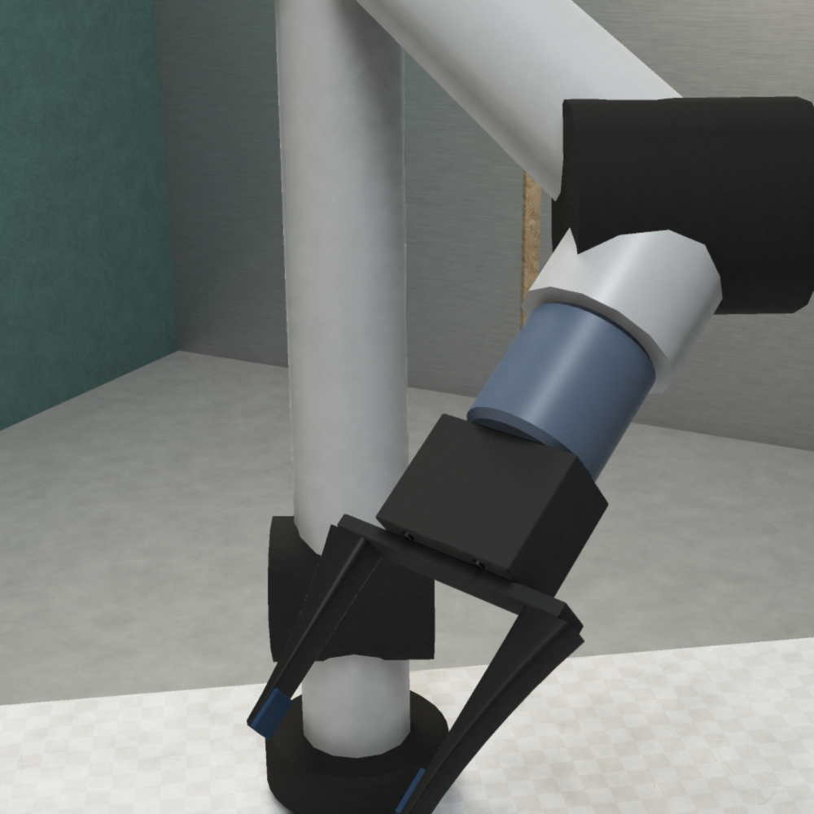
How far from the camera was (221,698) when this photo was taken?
92.6 cm

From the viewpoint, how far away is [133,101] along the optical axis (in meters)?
3.502

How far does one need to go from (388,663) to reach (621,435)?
327 mm

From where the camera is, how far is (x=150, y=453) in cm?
309.5

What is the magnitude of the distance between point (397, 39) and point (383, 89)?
5.9 centimetres

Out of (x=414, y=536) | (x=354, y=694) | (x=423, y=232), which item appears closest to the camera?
(x=414, y=536)

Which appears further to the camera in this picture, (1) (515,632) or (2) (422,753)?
(2) (422,753)

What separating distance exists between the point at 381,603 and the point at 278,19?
32.0cm

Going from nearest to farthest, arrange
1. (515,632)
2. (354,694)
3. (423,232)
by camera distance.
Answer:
(515,632) → (354,694) → (423,232)

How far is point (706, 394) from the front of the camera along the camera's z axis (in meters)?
3.147

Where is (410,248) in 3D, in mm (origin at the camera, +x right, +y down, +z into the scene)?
(9, -398, 3391)

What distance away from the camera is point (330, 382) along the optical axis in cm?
72.7

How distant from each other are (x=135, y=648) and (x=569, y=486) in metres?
1.901

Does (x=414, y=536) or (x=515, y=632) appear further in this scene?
(x=414, y=536)

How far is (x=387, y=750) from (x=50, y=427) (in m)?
2.605

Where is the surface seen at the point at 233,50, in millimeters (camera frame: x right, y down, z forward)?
(-445, -914, 3451)

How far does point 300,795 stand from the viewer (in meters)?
0.792

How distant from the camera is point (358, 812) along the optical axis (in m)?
0.784

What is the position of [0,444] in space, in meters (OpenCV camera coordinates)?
(-0.953, 0.089, 3.157)

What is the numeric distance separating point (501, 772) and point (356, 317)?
316mm

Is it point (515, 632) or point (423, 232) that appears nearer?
point (515, 632)

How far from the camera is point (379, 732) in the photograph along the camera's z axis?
2.614 feet

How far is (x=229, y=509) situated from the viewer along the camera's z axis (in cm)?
279.9
